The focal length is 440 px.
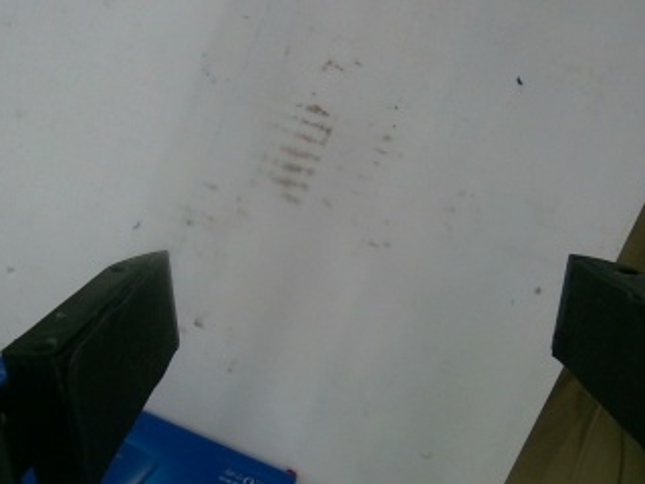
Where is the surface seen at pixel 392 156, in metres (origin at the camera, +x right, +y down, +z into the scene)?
(0.050, -0.061, 0.314)

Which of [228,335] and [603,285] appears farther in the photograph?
[228,335]

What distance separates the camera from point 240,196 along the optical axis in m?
0.323

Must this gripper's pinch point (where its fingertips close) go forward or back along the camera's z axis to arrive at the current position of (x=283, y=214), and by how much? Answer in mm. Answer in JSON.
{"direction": "forward", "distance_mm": 208}

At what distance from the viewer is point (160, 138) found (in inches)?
12.77

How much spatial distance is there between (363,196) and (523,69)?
0.465 ft

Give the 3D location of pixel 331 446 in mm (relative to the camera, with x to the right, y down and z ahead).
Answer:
(7, 155, 329)

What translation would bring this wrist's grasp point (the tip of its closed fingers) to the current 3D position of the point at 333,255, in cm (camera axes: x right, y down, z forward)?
(-0.1, 0.2, 20.7)

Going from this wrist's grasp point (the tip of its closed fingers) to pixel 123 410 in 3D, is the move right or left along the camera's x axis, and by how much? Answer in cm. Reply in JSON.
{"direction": "left", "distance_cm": 4.3}

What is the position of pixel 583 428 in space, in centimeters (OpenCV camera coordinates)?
(25.9, 18.5, 43.2)

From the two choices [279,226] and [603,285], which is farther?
[279,226]

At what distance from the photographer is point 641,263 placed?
41.8cm

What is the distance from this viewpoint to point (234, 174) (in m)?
0.322

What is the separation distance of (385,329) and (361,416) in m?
0.068

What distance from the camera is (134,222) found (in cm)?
32.9

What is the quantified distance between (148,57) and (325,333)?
243 millimetres

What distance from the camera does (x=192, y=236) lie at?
1.073 ft

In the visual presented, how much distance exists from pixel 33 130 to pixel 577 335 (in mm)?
379

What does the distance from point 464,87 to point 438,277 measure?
13.6cm

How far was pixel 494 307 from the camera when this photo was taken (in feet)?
1.036

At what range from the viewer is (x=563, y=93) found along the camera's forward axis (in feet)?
0.999

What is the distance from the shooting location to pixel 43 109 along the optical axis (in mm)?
329

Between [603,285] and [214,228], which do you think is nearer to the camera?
[603,285]

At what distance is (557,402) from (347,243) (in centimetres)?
30.7

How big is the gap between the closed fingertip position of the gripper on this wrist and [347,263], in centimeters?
20.7
